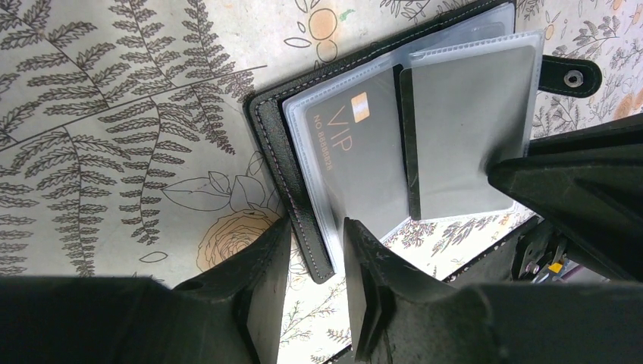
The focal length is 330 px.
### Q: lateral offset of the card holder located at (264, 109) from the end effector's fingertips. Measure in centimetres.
Just about 1.9 centimetres left.

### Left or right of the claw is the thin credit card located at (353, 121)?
I'm going with right.

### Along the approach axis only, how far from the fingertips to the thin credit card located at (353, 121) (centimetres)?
2.7 centimetres.

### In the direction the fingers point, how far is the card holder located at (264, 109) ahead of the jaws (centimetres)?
Looks like 1.6 centimetres.

